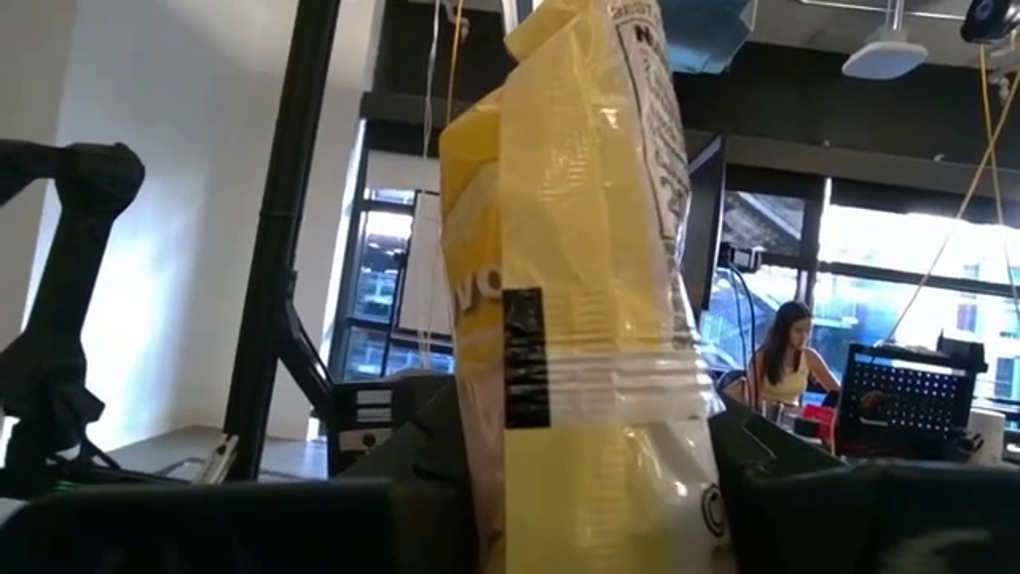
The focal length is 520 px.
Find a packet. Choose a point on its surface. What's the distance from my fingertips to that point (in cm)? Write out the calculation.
Where the fingertips would meet: at (570, 375), depth ~ 10.9 cm
Packet: at (582, 377), depth ~ 6.4 cm
Ahead = object depth - fingertip depth = 6.4 - 10.9 = -4.5 cm
Right of the fingertips ~ -0.3 cm
Down from the fingertips ~ -0.7 cm
Straight-line distance = sqrt(ahead**2 + right**2 + down**2) = sqrt((-4.5)**2 + (-0.3)**2 + (-0.7)**2) = 4.6 cm
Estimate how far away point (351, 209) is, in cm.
325.4
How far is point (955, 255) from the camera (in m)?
3.094
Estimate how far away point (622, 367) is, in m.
0.065
